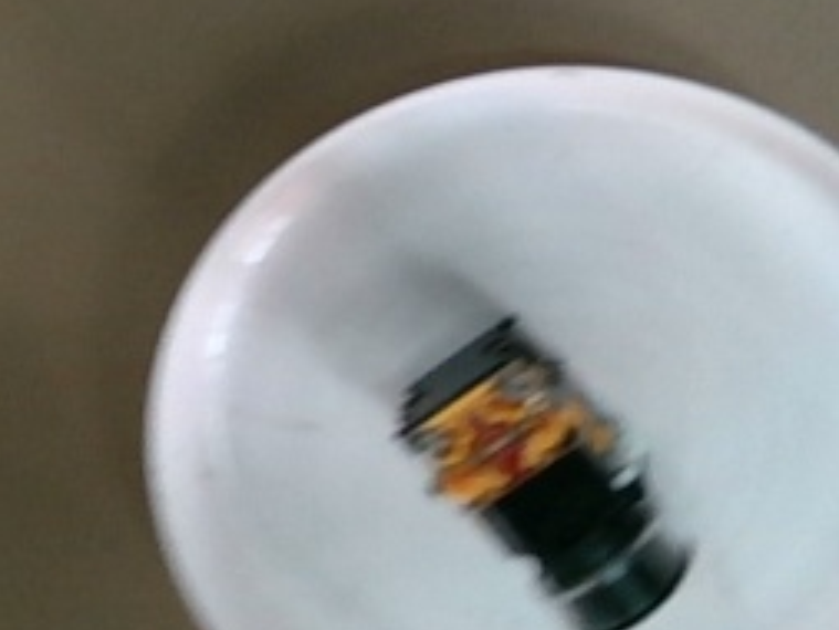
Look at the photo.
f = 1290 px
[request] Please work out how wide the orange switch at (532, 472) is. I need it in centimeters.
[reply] 3.5 cm
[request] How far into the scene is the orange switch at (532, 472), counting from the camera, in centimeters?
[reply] 27.3 cm
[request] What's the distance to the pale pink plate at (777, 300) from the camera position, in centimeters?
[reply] 28.2 cm
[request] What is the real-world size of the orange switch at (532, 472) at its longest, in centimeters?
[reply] 6.9 cm
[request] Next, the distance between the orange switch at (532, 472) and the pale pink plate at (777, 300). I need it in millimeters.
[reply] 67 mm
